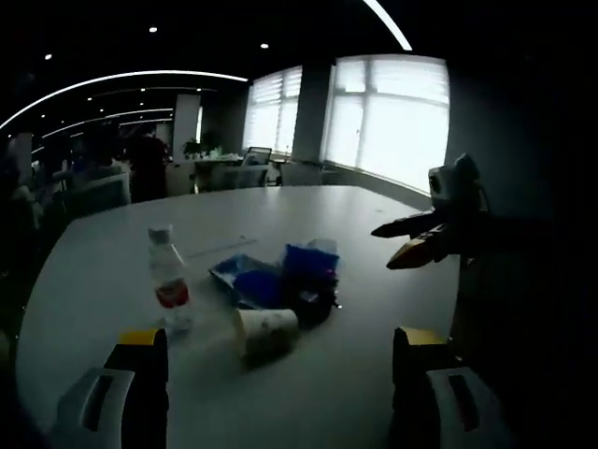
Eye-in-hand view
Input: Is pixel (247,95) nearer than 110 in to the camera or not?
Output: Nope
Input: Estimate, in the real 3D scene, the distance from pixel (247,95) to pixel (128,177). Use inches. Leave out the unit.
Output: 167.4
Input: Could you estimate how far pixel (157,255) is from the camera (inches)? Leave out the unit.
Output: 8.5
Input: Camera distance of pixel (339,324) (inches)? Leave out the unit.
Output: 13.6
